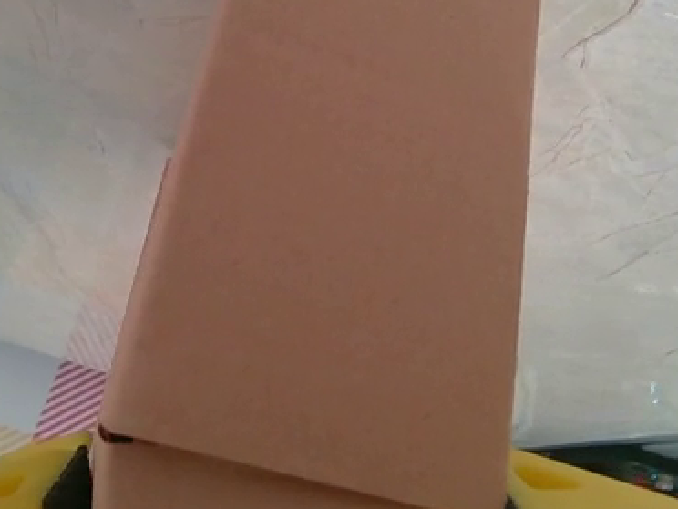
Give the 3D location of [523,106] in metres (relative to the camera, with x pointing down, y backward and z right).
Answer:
(-0.018, -0.090, 0.023)

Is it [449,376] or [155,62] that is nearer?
[449,376]

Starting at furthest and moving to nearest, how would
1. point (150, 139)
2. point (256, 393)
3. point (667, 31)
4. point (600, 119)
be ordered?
point (150, 139) → point (600, 119) → point (667, 31) → point (256, 393)

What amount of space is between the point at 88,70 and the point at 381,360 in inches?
6.24

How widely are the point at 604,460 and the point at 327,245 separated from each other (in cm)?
46.8

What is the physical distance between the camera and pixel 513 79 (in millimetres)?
91

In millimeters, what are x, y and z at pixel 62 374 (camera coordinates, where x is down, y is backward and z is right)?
(129, -745, -294)

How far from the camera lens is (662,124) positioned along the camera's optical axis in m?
0.173

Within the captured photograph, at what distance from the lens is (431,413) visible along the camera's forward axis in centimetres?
7.6

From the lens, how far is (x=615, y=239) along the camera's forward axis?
0.230m

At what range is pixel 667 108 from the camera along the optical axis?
0.550 feet

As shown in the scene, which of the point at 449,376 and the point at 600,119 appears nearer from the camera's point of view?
the point at 449,376

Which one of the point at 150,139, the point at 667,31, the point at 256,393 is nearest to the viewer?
the point at 256,393

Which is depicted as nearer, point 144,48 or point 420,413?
point 420,413

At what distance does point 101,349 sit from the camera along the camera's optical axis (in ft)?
1.948

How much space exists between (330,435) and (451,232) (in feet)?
0.086

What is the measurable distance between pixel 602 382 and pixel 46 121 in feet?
0.927

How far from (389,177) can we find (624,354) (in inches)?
10.74

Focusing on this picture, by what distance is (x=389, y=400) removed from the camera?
0.074 metres

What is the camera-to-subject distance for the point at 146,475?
6.6cm

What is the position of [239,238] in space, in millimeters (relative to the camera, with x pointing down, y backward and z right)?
(-2, -74, -10)

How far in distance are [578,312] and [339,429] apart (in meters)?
0.236

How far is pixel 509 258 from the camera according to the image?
83 mm
